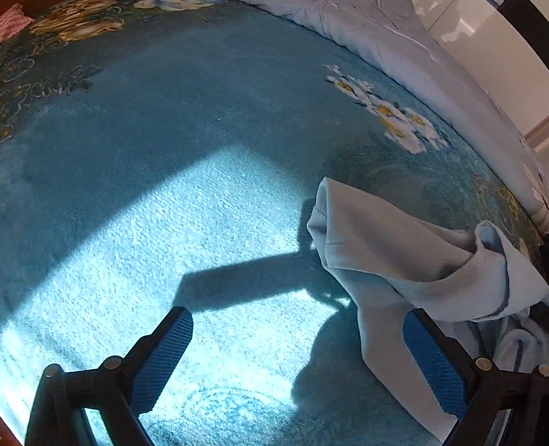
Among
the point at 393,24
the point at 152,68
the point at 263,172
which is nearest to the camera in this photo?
the point at 263,172

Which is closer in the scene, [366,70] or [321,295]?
[321,295]

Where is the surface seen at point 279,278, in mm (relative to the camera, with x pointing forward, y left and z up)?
(155, -3, -34)

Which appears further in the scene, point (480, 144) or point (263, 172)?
point (480, 144)

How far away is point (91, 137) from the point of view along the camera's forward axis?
0.155 meters

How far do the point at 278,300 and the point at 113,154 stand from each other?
156 millimetres

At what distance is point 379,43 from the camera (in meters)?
0.358

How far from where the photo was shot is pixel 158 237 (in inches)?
5.65

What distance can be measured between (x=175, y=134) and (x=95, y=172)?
6.8cm

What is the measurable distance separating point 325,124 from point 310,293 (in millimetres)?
176

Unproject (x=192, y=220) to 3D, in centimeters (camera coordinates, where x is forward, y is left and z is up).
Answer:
(15.4, 5.2, 0.2)

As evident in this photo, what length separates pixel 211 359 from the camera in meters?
0.121

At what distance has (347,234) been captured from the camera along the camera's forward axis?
0.146 meters

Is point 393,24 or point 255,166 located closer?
point 255,166

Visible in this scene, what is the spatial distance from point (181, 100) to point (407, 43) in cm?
62.9

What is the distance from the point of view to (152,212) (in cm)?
14.9

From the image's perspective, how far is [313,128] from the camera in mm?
237

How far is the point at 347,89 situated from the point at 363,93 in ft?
0.099

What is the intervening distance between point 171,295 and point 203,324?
0.080ft

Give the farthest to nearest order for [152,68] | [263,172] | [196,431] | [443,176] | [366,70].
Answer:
[366,70] → [443,176] → [152,68] → [263,172] → [196,431]

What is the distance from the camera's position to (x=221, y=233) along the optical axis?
15.7cm

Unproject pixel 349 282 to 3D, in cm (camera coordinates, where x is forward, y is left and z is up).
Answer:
(15.3, -4.7, -3.8)

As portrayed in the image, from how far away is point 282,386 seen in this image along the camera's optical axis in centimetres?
12.3
